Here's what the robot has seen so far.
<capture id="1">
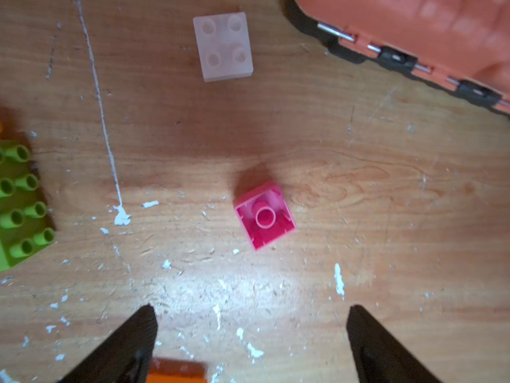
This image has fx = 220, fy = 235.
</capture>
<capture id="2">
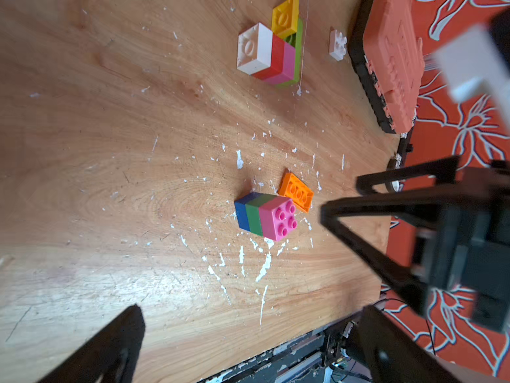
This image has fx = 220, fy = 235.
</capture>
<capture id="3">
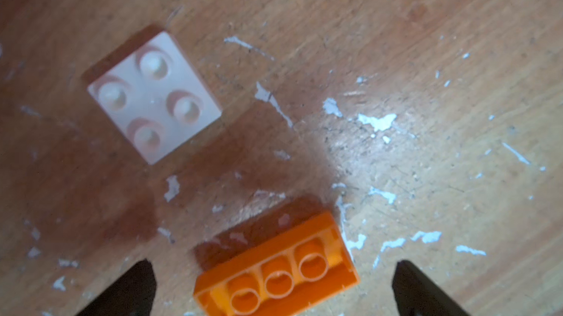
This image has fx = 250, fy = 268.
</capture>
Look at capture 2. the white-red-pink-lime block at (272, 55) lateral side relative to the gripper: right
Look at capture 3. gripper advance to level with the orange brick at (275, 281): 8 mm
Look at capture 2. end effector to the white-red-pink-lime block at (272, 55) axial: 192 mm
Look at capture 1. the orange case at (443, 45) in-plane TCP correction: right by 101 mm / up by 100 mm
